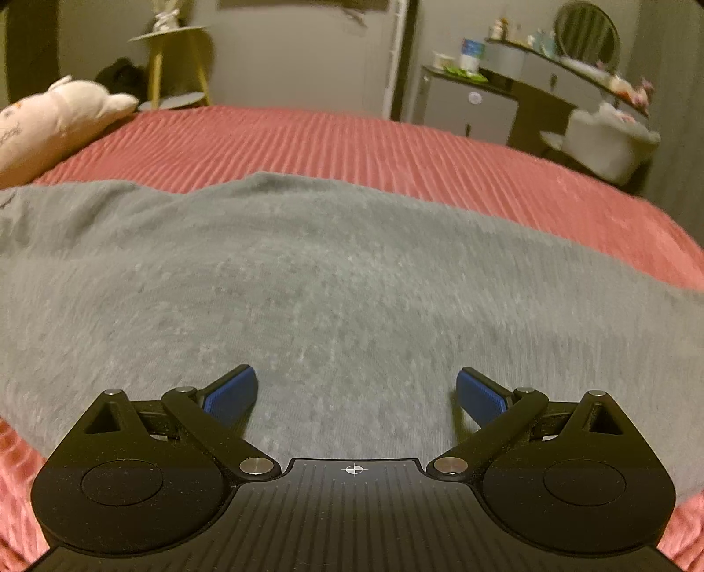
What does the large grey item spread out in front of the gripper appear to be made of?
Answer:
Soft woven or knitted fabric
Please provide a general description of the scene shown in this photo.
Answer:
The photo shows a bedroom viewed from above a bed, with a grey cloth spread over a ribbed, reddish-pink cover and a dark two-fingered gripper in the foreground. A pale plush toy lies at the left edge of the bed. In the background are a small table with yellow legs, a grey cabinet, and a dressing table with a round mirror and assorted items.
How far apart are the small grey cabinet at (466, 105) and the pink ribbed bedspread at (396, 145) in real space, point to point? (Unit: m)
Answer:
1.056
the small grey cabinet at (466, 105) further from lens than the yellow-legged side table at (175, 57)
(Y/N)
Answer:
N.
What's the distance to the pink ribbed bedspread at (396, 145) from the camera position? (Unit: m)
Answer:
0.402
